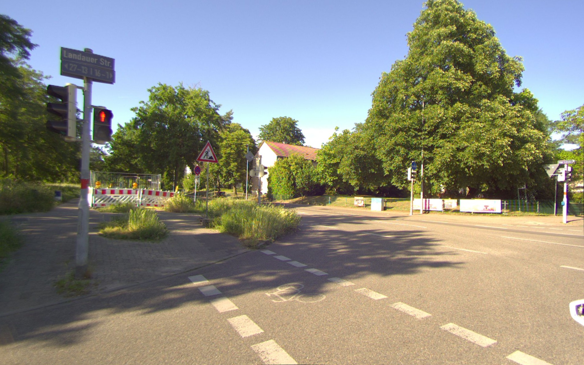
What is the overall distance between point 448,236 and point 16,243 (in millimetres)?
11470

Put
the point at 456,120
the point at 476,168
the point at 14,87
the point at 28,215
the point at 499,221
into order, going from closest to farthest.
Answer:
the point at 28,215
the point at 499,221
the point at 476,168
the point at 456,120
the point at 14,87

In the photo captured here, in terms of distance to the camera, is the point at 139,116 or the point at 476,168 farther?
the point at 139,116

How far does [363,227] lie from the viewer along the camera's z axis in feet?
39.9

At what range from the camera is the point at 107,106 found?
208 inches

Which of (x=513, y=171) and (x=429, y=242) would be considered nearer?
(x=429, y=242)

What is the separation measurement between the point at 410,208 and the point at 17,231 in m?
22.9

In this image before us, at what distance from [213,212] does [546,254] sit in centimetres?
970

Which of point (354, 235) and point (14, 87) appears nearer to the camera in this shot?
point (354, 235)

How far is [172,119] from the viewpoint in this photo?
27.0 meters

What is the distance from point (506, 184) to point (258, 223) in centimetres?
2483

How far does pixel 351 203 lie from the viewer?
29.2 m

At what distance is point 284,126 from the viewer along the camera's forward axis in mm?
74382

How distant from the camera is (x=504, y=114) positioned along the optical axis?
60.0ft

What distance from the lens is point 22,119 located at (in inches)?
1181

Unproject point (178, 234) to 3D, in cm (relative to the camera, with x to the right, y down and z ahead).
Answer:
(-323, 133, 836)

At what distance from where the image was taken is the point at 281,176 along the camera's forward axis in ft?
135

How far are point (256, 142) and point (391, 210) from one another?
159 feet

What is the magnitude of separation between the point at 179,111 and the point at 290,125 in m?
52.3

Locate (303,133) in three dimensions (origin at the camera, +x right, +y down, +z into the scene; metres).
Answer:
(2.31, -12.65, 76.42)

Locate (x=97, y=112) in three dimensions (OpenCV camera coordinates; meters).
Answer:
(-3.35, -1.17, 5.09)

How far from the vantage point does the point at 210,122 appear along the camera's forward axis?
85.3 feet

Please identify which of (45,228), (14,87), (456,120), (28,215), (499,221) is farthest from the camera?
(14,87)
